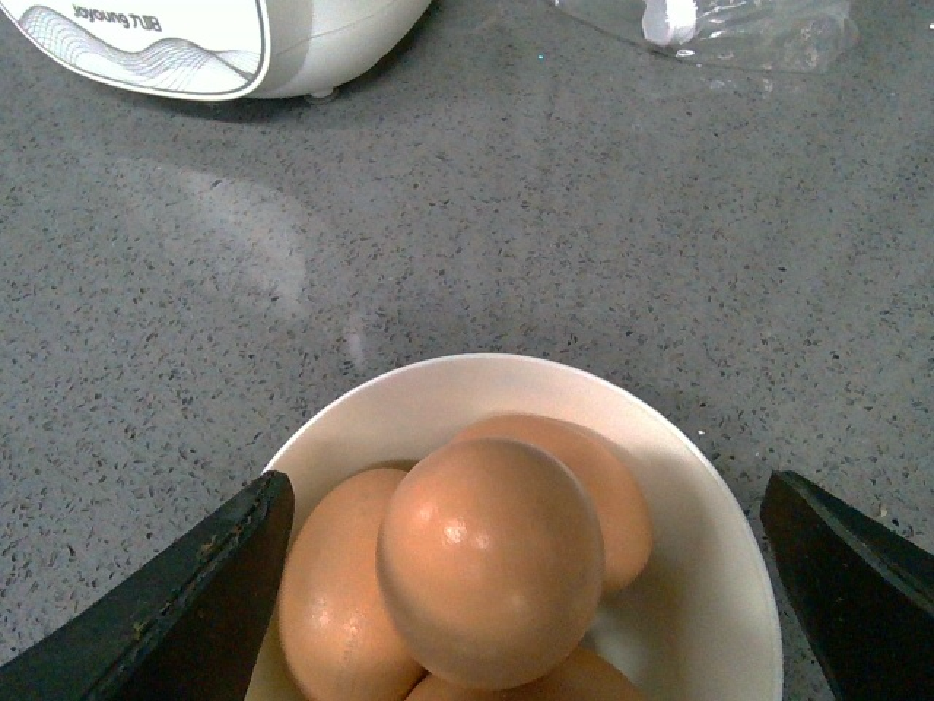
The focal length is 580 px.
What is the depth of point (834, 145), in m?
0.273
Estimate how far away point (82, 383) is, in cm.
20.7
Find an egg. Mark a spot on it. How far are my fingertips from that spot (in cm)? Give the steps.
Where the fingertips would meet: pixel (514, 488), depth ≈ 10.0 cm
Egg: pixel (491, 544), depth ≈ 8.9 cm
Ahead = object depth - fingertip depth = 8.9 - 10.0 = -1.1 cm
Right of the fingertips ≈ -0.4 cm
Down from the fingertips ≈ 0.6 cm
Total distance = √(ahead² + right² + down²) = √((-1.1)² + (-0.4)² + 0.6²) = 1.3 cm
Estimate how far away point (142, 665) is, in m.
0.065
